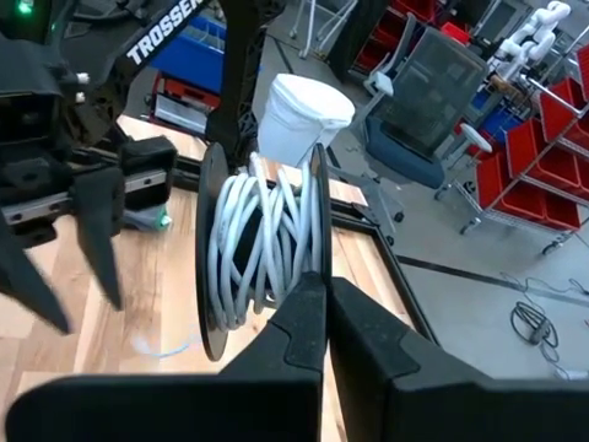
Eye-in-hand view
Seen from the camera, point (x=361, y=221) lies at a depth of 0.873 m.
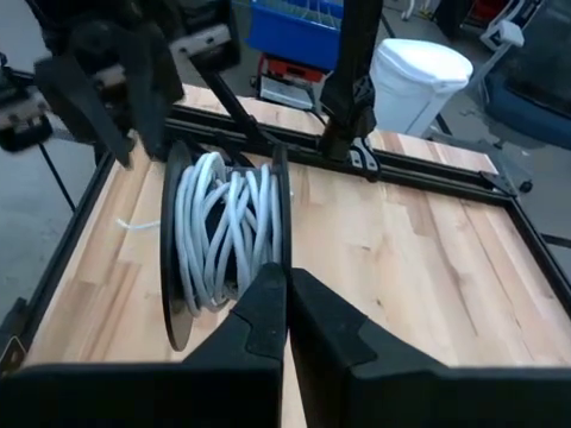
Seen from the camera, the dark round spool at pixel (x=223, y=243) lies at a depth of 0.115 m.
